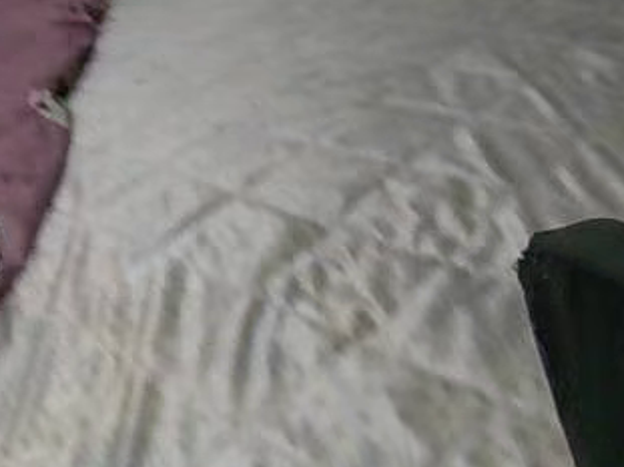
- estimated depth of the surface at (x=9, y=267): 601 mm
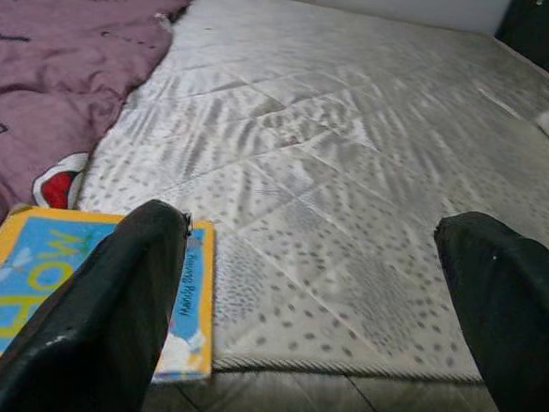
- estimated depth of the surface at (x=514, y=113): 849 mm
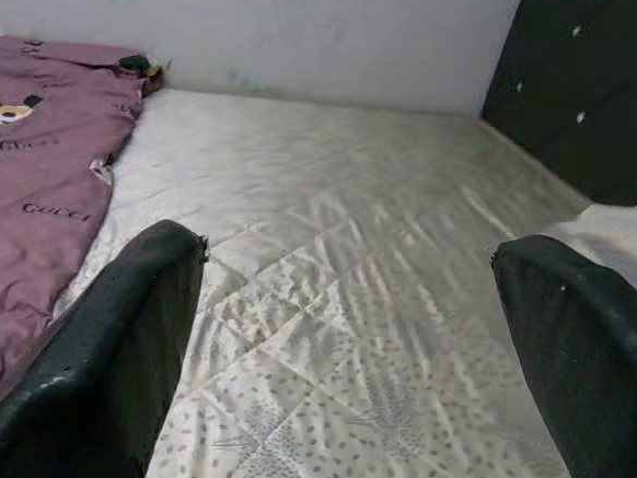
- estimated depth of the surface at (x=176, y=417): 467 mm
